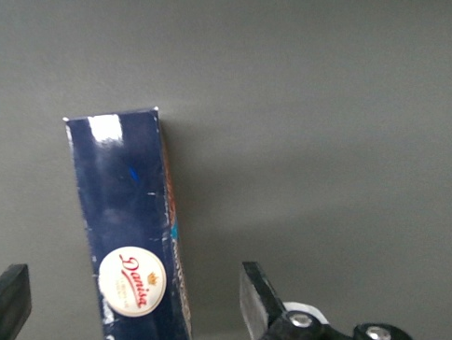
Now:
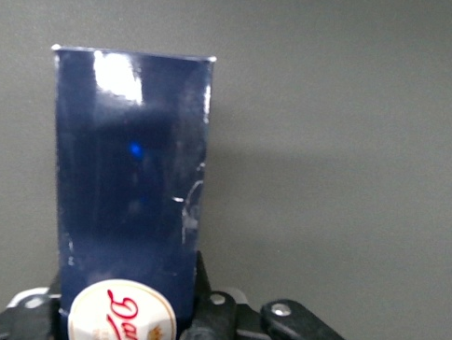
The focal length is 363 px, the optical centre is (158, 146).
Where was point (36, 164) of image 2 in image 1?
[71, 205]
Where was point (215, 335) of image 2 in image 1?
on the gripper
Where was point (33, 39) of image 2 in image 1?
[44, 116]
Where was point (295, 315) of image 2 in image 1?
on the gripper
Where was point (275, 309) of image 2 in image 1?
on the gripper
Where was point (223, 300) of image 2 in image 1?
on the gripper
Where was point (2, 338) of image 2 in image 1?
on the gripper
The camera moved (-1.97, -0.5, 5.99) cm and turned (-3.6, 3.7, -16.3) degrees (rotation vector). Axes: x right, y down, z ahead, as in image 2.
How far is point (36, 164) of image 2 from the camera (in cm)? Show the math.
In image 1: (71, 205)
Lens distortion: small
With the camera's turn undone = (71, 205) rotated by (3.6, -3.7, 16.3) degrees = (37, 153)
Shift in y = 153 - 164 = -11 px
Pixels from centre = 153 - 146 = 7 px
Depth = (focal length * move down - pixels from centre * move ahead) / shift = (363 * (-0.5) - 7 * 5.99) / (-11) = (-181.5 - 41.93) / (-11) = -223.43 / (-11) = 20.3 cm
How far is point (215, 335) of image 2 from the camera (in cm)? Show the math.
In image 1: it moves with the camera, so can't triangulate
Estimated depth: about 9.1 cm
